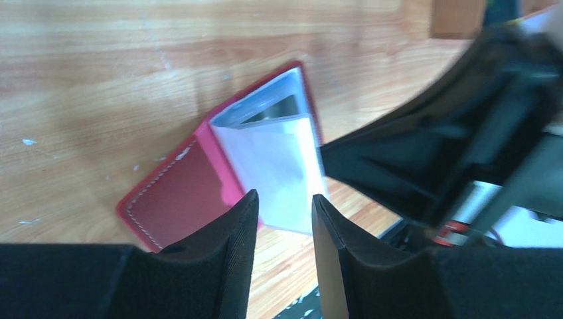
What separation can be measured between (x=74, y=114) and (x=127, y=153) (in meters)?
0.031

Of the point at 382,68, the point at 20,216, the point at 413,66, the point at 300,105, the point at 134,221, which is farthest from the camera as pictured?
the point at 413,66

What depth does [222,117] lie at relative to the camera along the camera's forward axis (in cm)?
18.2

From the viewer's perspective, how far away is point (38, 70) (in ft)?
0.401

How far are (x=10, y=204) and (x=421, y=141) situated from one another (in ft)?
0.660

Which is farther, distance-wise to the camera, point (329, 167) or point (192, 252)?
point (329, 167)

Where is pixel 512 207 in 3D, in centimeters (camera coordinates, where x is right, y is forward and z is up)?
(10.4, 13.0, -2.0)

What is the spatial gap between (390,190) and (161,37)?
0.156m

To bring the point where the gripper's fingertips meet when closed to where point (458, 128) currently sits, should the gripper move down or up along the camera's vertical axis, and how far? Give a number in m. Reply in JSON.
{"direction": "up", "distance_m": 0.034}

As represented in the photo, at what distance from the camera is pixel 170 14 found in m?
0.149

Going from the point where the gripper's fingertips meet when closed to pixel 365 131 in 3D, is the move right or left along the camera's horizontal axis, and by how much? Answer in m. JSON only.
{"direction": "right", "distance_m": 0.047}

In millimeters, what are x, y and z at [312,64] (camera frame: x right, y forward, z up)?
(20, 225, 77)

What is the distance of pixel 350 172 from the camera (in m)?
0.181

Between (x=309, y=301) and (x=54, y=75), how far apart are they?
326 mm

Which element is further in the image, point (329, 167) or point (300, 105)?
point (300, 105)

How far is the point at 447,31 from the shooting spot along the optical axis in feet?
1.036

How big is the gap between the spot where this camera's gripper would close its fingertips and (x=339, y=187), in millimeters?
169

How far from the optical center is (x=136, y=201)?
16.7 cm

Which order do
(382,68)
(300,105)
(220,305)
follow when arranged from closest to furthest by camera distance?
1. (220,305)
2. (300,105)
3. (382,68)

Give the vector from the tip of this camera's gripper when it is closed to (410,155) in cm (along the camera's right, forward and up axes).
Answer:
(6.9, 0.8, 2.3)

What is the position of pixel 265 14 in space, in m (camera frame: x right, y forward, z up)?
(-0.014, 0.185, 0.096)

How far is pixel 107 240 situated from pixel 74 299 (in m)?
0.159

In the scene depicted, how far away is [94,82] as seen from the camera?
137 mm

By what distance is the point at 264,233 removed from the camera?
252 mm

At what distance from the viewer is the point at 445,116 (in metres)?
0.131
